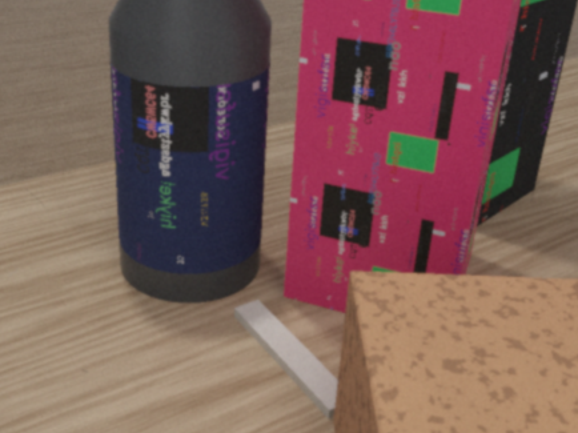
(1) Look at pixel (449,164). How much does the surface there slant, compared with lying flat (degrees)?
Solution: 90
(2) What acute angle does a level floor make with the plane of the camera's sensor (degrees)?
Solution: 60
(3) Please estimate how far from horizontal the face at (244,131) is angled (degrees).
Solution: 90
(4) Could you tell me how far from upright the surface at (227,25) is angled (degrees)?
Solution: 30
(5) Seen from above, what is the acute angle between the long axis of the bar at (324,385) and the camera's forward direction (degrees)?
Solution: 36
